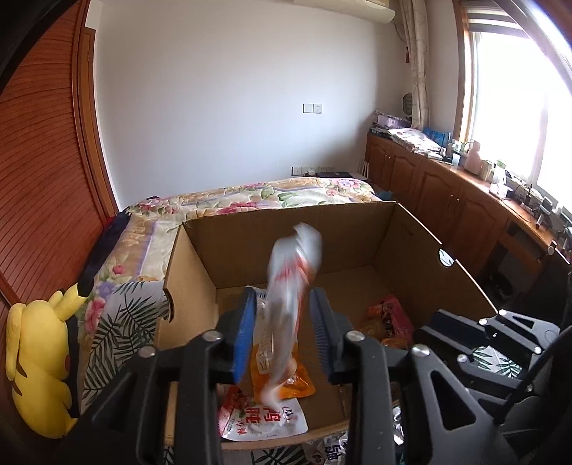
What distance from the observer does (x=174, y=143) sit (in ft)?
5.13

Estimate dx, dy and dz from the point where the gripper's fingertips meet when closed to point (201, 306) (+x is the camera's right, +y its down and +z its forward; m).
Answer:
(-0.096, 0.044, 0.103)

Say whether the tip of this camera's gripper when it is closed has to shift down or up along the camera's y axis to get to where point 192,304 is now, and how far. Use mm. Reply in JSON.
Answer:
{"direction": "down", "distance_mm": 35}

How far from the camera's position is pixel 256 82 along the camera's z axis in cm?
142.4

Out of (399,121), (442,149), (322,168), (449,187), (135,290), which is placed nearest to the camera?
(135,290)

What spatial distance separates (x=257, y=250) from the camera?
290 mm

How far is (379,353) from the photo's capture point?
6.5 cm

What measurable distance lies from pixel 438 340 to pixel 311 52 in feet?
6.62

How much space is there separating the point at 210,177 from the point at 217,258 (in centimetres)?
174.4

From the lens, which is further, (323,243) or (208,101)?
(208,101)

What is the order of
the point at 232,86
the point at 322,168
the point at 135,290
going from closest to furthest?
the point at 135,290 < the point at 232,86 < the point at 322,168

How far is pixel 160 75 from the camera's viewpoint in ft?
3.85

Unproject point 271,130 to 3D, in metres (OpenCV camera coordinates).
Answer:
(-0.113, -0.908, 1.709)

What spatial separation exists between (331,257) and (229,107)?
1.68 meters

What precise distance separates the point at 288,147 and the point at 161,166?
115.4 centimetres

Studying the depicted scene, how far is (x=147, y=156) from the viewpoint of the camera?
155.3cm

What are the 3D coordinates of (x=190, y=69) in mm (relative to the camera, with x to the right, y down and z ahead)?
(-732, -1310, 1224)

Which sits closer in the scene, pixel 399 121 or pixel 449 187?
pixel 449 187

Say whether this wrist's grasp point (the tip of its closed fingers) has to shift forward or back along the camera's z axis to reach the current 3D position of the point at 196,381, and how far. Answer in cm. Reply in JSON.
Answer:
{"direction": "back", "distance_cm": 7.8}

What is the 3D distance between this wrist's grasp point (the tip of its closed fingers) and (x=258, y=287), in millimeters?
197

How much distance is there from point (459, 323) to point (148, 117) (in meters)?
2.06

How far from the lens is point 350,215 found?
0.29 meters

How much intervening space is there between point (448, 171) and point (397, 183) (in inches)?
21.89

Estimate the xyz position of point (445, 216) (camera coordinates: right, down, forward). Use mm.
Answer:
(1056, -141, 1157)

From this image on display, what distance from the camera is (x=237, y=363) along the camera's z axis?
7.0 cm

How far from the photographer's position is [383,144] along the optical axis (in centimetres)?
168.0

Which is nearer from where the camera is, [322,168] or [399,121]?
[399,121]
